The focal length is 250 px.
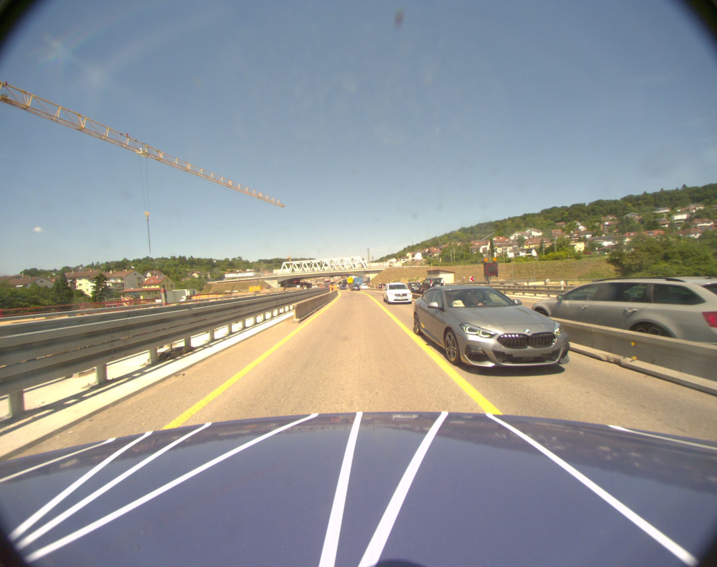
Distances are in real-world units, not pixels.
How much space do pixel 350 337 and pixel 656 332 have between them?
655cm

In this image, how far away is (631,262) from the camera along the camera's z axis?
257 feet

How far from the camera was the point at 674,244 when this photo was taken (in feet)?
256

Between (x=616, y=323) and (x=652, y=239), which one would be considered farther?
(x=652, y=239)

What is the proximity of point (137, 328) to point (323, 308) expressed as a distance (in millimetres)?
13205

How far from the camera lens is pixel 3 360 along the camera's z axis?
2.72m

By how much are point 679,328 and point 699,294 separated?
1.94ft

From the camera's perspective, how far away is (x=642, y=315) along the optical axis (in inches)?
182

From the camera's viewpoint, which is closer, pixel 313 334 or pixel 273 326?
pixel 313 334

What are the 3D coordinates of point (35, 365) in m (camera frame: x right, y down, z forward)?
(-3.85, 0.94, 2.99)

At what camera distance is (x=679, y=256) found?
76461 mm

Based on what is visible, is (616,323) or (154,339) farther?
(616,323)

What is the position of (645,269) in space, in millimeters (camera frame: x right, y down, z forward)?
(88502, -5297, 77921)

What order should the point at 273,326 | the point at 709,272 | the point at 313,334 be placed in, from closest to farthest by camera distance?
the point at 313,334, the point at 273,326, the point at 709,272

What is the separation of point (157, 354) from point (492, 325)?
647cm

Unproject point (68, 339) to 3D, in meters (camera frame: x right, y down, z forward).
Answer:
(-4.04, 0.74, 3.49)

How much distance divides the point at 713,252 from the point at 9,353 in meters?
136

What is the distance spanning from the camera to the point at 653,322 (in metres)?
4.49

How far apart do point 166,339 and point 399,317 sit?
8.94 m

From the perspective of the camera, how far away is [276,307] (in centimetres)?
1173

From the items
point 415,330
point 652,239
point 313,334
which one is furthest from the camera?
point 652,239

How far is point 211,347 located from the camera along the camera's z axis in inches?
267

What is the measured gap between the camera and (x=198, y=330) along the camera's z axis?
19.8 feet
